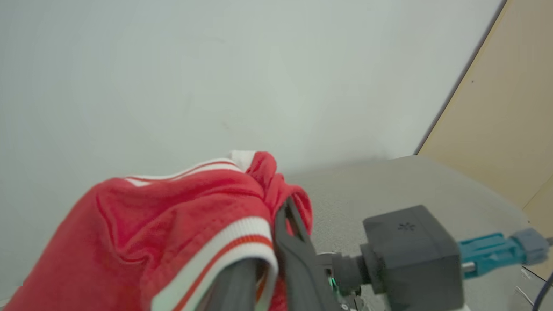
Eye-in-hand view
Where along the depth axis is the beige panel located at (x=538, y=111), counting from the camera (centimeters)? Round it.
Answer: Around 94 cm.
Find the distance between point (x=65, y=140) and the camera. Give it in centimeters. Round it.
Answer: Around 42 cm.
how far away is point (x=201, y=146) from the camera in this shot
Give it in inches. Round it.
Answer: Around 24 in.
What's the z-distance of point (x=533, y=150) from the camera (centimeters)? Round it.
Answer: Around 96 cm.
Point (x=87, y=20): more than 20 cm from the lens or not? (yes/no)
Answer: Yes.
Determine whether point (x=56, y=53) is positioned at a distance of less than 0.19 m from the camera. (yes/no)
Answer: No.
